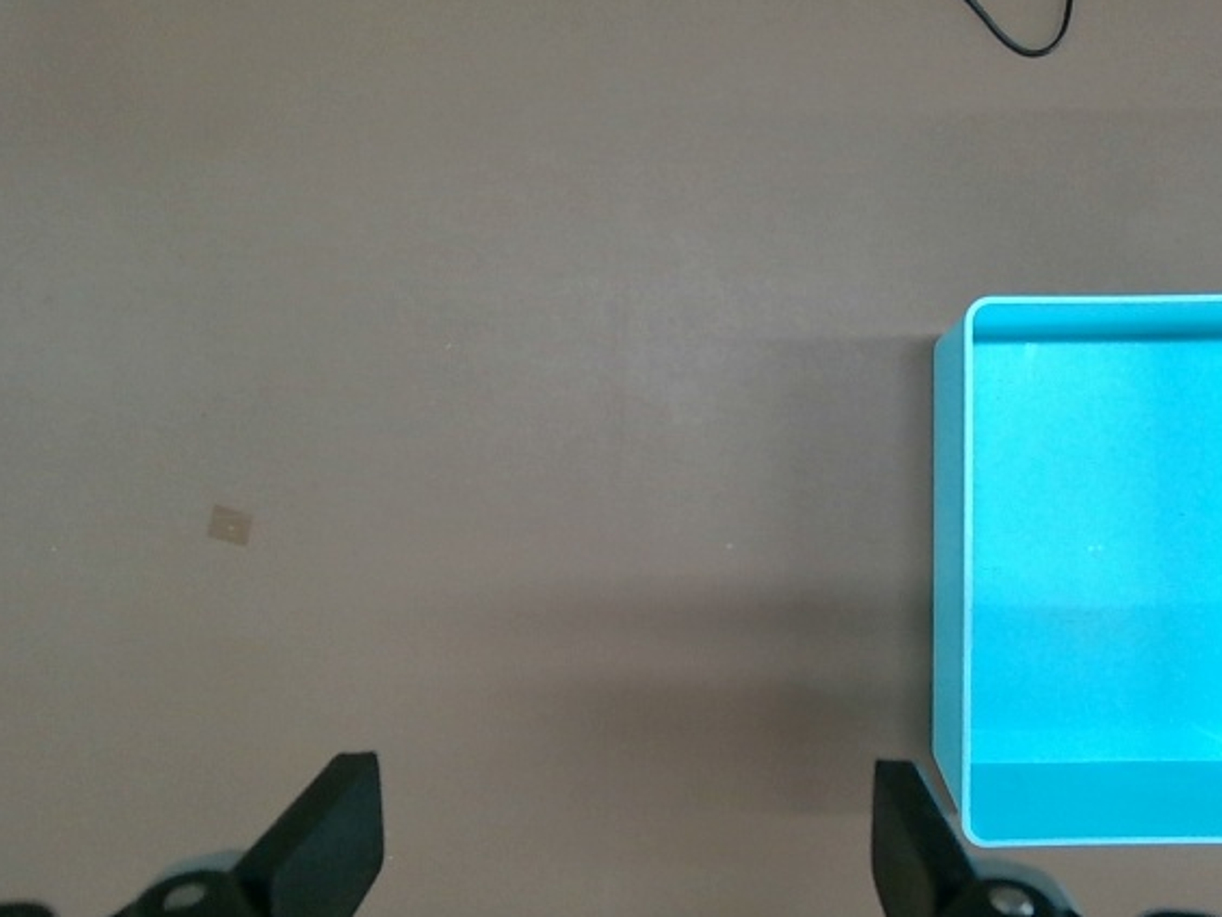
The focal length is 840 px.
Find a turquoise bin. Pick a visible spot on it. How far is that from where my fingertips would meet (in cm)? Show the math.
Where the fingertips would meet: at (634, 781), depth ≈ 16.4 cm
Turquoise bin: at (1158, 460), depth ≈ 57.6 cm
Ahead = object depth − fingertip depth = 57.6 − 16.4 = 41.2 cm
Right of the fingertips ≈ 33.4 cm
Down from the fingertips ≈ -7.0 cm
Distance = √(ahead² + right² + down²) = √(41.2² + 33.4² + (-7.0)²) = 53.5 cm
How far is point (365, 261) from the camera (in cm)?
58.2
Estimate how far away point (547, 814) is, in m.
0.596
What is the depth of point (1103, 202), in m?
0.570
